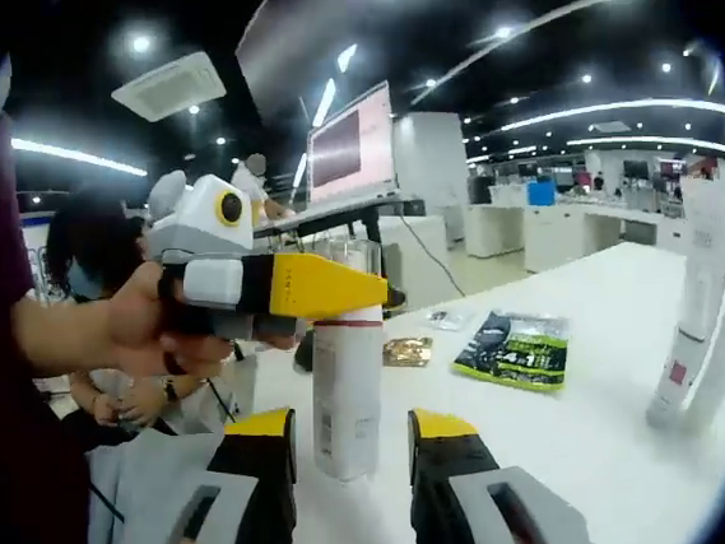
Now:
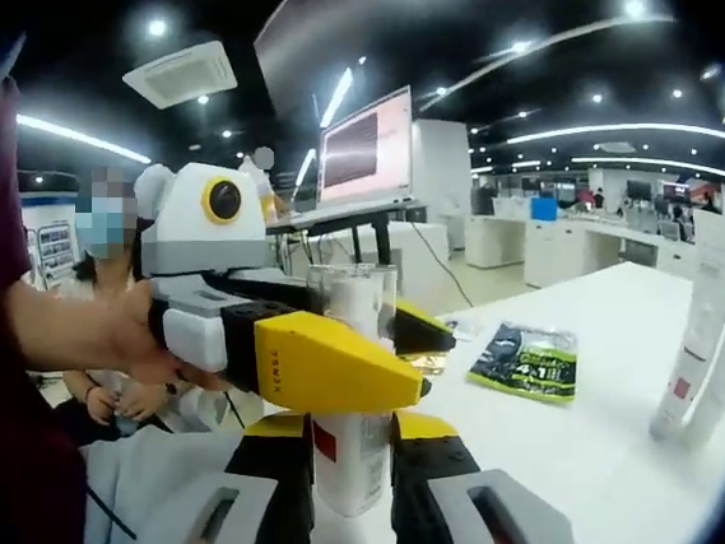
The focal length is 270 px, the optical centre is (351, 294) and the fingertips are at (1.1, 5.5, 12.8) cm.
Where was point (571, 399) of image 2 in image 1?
[560, 387]
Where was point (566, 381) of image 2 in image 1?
[555, 368]
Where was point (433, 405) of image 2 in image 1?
[420, 399]
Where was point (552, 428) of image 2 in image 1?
[542, 417]
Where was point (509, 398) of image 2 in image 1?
[495, 388]
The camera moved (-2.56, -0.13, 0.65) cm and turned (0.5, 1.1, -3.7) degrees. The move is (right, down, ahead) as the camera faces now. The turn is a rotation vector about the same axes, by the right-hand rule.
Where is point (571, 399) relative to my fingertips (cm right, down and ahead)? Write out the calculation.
In image 1: (560, 387)
Lens distortion: too large to triangulate
Depth: about 17.6 cm
Right of the camera: about 20.6 cm
Down from the camera: about 9.9 cm
Offset = (right, down, depth) - fingertips = (20.6, 9.9, 17.6) - (1.1, 5.5, 12.8) = (19.5, 4.4, 4.8) cm
Would the fingertips close on that exact spot? no
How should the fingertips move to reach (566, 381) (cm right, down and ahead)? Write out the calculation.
In image 1: (555, 368)
Lens distortion: too large to triangulate
Depth: about 20.1 cm
Right of the camera: about 22.0 cm
Down from the camera: about 9.0 cm
Offset = (right, down, depth) - fingertips = (22.0, 9.0, 20.1) - (1.1, 5.5, 12.8) = (20.9, 3.5, 7.3) cm
Would the fingertips close on that exact spot? no
